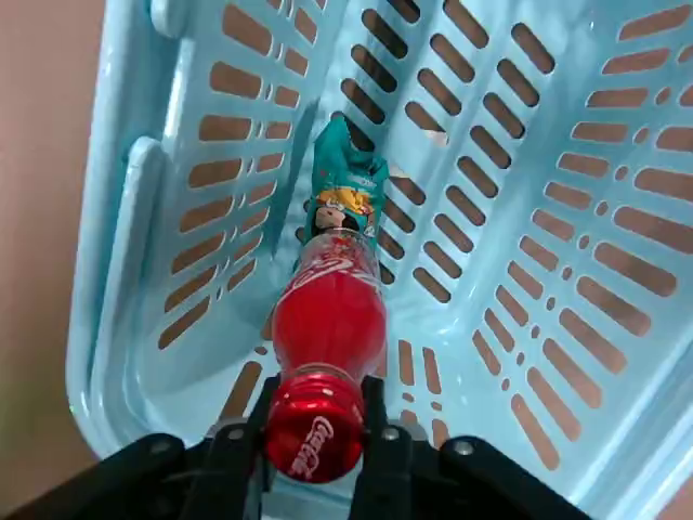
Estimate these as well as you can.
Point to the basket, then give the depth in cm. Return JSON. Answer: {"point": [118, 272], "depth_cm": 14.0}
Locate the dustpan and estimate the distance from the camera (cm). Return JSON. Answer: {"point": null, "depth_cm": null}
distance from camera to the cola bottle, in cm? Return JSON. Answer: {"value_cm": 15.7}
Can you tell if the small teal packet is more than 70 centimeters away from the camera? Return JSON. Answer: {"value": false}
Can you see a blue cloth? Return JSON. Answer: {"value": false}
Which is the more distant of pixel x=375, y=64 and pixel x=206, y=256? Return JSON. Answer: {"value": "pixel x=375, y=64"}
